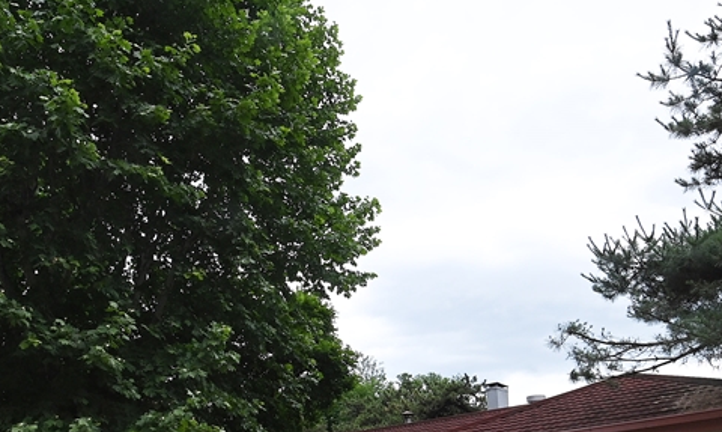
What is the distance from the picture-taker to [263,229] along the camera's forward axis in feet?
46.2

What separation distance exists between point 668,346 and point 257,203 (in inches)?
273

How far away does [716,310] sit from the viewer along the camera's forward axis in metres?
10.5

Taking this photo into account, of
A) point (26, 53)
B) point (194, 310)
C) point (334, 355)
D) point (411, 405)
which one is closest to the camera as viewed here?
point (26, 53)

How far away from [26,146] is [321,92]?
6.23 meters

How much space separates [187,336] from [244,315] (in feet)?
3.65

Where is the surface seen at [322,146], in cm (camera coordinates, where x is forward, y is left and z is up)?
(1516, 79, 132)

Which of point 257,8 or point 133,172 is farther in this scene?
point 257,8

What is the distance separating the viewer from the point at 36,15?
38.3ft

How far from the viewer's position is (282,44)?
13878mm

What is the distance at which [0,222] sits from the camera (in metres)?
11.5

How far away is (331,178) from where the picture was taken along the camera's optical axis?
15.5 metres

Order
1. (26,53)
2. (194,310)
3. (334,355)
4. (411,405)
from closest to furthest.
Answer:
(26,53) < (194,310) < (334,355) < (411,405)

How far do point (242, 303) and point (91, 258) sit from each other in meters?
3.18

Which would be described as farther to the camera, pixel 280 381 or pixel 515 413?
pixel 515 413

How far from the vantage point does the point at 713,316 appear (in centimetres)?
1028

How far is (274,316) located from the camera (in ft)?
46.9

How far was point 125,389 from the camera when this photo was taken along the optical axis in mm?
11091

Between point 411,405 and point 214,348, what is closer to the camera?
point 214,348

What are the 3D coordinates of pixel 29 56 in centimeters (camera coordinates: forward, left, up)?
(1141, 500, 240)

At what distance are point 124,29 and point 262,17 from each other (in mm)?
2387

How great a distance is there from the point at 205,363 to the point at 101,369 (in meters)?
1.57

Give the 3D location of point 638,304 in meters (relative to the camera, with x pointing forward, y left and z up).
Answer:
(11.41, -3.83, -1.26)
